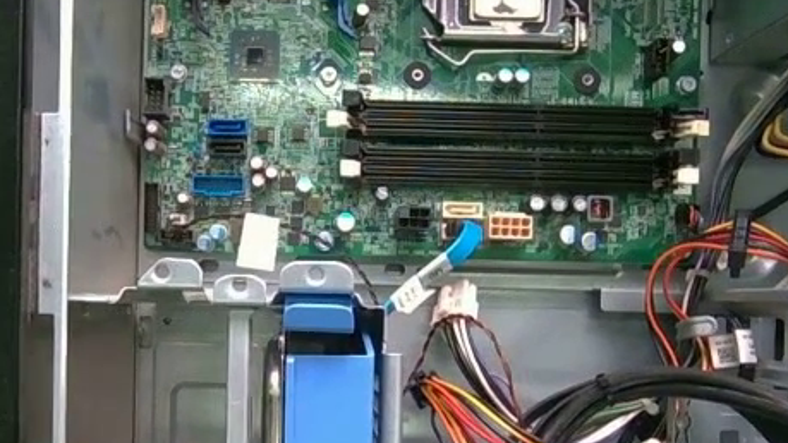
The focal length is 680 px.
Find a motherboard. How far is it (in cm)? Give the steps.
Position in the image: (387, 67)
Opposite edges: (146, 76), (699, 76)
Apparent size = 699 - 146 = 553 px
True size ~ 24.8 cm
Distance from the camera = focal length * true size / apparent size = 680 * 24.8 / 553 = 30.5 cm
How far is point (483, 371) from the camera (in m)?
0.288
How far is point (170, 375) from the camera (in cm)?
32.0
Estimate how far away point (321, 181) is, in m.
0.304
